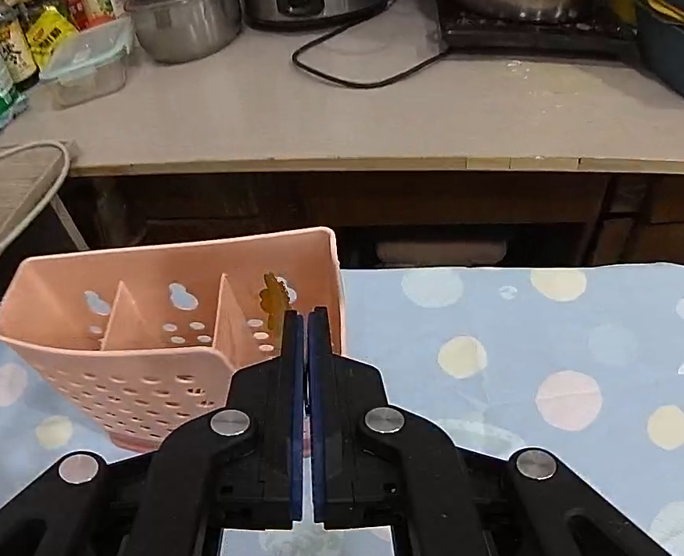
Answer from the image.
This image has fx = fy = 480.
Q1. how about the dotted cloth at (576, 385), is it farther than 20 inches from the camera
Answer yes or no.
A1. No

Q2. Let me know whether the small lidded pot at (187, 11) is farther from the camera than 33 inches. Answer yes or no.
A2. No

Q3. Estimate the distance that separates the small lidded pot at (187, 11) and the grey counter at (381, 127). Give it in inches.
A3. 14.3

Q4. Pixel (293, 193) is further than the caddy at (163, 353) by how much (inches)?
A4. 17.2

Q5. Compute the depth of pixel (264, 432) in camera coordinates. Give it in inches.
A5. 3.3

